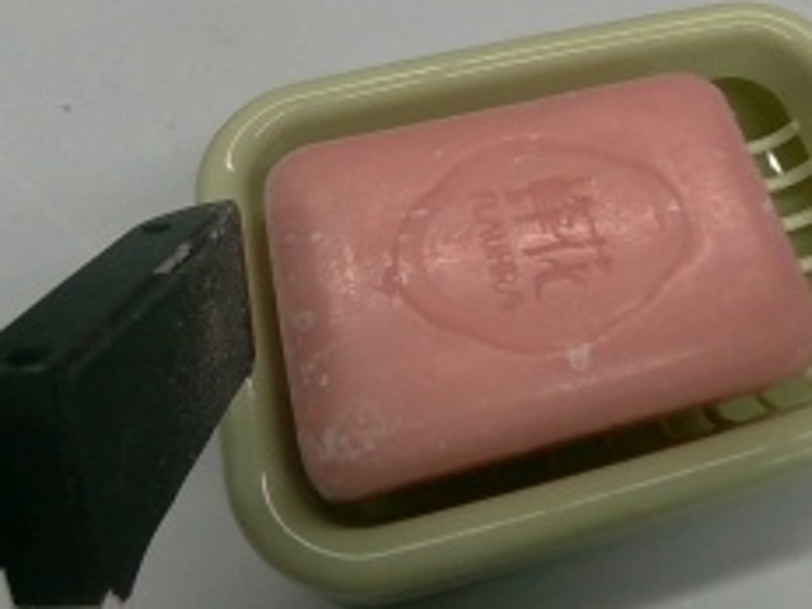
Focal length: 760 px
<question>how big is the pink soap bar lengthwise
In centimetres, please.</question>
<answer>roughly 8 cm</answer>
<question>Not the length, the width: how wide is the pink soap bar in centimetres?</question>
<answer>roughly 5 cm</answer>
